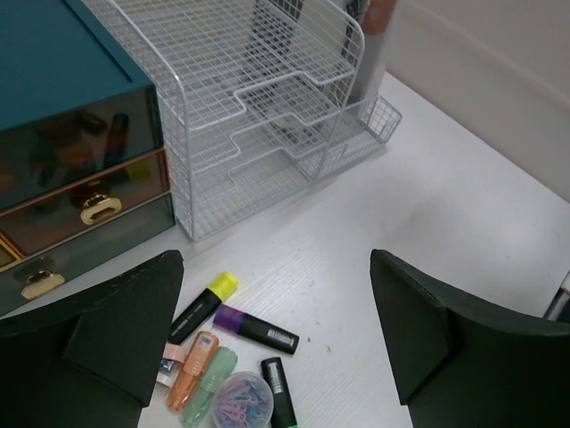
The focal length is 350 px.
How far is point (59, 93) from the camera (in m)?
0.273
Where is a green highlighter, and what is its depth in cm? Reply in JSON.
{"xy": [224, 361], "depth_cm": 39.0}
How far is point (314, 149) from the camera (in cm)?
61.7
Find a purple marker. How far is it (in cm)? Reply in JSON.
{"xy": [232, 320], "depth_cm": 41.5}
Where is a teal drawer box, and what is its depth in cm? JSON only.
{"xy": [34, 276], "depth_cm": 36.7}
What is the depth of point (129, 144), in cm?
32.7
